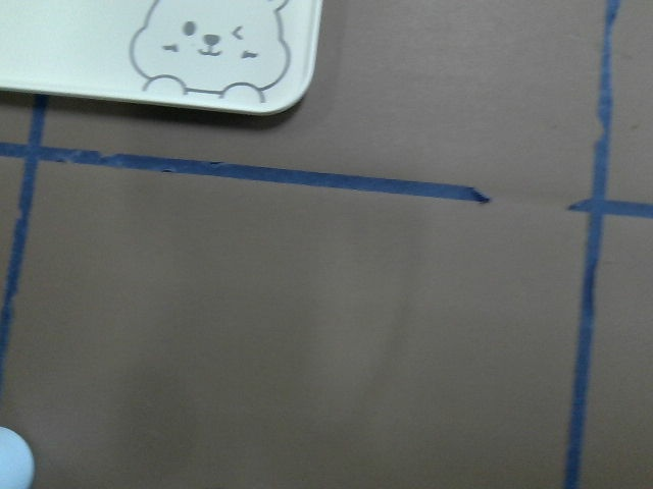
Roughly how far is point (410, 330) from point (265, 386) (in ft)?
0.345

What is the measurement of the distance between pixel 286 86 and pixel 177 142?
8.6 cm

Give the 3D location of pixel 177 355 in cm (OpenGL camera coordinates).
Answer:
(-10.3, -7.6, -32.2)

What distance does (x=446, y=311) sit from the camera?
1.052 ft

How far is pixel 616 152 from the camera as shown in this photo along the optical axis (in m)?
0.326

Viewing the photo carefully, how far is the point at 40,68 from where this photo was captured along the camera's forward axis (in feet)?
1.099

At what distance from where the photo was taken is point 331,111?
33.1 cm

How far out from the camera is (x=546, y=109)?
0.328 m

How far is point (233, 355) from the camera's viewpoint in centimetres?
32.1

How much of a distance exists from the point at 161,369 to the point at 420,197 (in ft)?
0.699

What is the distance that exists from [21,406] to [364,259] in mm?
255

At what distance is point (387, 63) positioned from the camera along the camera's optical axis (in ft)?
1.092

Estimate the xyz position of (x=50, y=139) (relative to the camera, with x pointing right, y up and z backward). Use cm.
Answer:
(-19.6, 7.4, -33.3)

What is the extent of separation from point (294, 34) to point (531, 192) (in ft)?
0.652

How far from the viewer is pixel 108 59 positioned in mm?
335

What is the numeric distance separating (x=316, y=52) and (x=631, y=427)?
1.095 ft

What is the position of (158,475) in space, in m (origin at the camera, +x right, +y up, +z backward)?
(-0.114, -0.156, -0.316)

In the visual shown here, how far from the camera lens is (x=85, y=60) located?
335 mm
